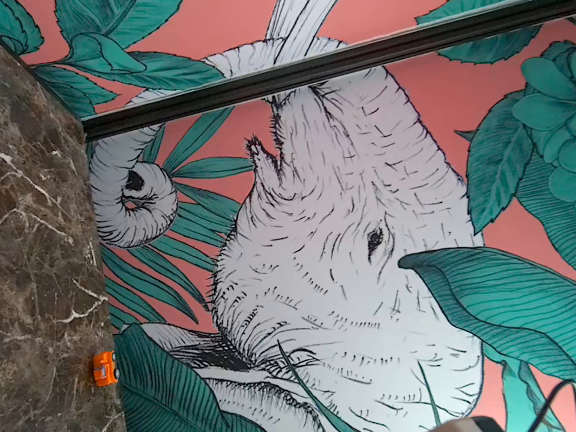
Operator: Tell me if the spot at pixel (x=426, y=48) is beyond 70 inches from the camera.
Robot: Nope.
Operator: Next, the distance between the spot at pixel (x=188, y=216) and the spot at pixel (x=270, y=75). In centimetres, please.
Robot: Around 29 centimetres, point to point.
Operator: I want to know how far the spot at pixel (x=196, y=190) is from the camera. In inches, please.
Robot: Estimated at 30 inches.
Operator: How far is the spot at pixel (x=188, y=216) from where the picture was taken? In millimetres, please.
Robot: It's roughly 755 millimetres from the lens.
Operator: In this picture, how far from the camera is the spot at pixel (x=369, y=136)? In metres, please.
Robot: 0.80 metres or so.
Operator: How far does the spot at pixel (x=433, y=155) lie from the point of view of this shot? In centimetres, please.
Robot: Its depth is about 79 centimetres.
